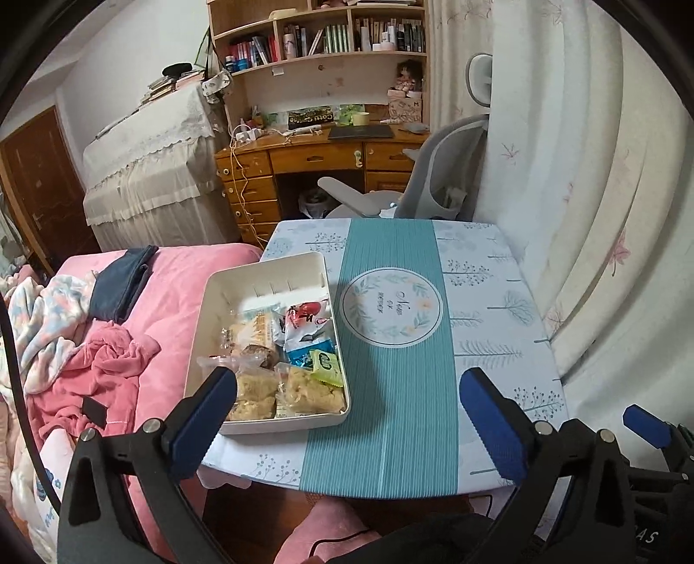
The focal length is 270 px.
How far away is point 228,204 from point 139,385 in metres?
1.318

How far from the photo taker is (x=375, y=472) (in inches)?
12.77

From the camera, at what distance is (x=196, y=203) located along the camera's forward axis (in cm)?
135.9

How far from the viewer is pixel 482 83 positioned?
1.429 feet

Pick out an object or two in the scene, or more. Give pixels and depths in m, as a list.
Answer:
- green sachet [326, 367]: 0.381 m
- small table [490, 278]: 0.555 m
- pink bed [182, 278]: 0.832 m

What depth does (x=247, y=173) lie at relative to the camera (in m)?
1.308

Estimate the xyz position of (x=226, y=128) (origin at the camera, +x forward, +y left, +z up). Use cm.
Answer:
(131.9, 74.8, 104.2)

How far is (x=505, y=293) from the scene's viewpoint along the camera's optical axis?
521mm

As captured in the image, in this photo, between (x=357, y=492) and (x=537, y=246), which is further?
(x=537, y=246)

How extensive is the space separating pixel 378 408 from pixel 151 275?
98.9cm

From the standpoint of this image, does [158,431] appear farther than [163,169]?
No

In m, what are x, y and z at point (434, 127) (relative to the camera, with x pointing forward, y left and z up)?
(1.089, -0.443, 0.827)

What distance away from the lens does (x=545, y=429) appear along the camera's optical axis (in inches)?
2.53

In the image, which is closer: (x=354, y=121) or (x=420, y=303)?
(x=420, y=303)

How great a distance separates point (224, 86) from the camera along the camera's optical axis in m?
1.047

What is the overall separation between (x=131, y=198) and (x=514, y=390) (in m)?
2.170

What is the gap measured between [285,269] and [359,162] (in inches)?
36.75

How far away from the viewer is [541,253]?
0.458 metres
